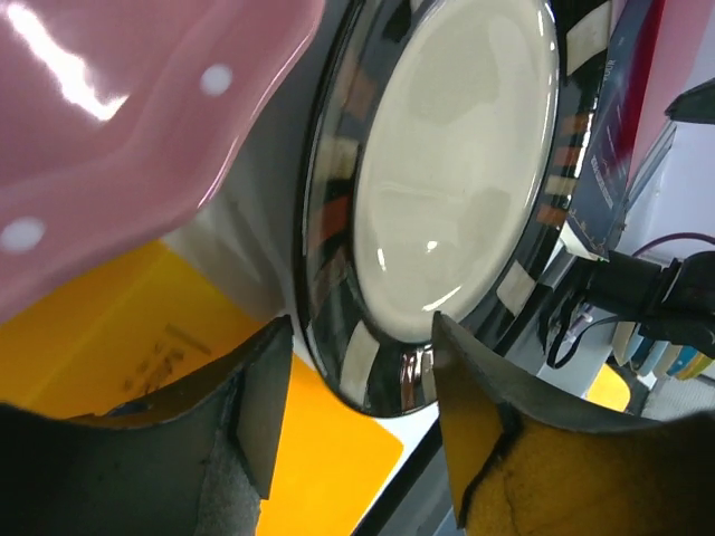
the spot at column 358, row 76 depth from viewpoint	11.4 cm
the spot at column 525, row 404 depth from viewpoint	7.4 cm
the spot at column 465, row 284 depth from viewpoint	23.5 cm
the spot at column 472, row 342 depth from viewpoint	11.4 cm
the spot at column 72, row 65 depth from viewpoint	7.8 cm
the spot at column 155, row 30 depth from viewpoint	8.5 cm
